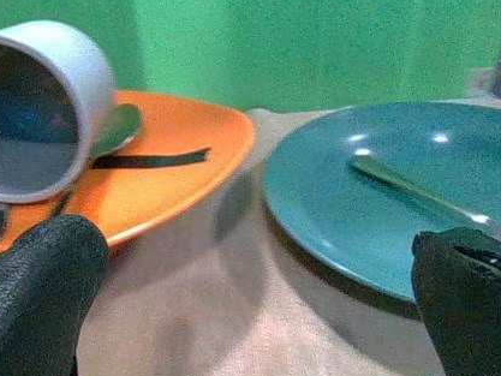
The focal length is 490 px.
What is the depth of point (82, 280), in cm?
8.6
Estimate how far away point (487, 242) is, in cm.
8.5
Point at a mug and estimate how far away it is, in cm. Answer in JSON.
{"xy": [12, 103], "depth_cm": 25.9}
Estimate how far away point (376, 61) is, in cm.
43.5
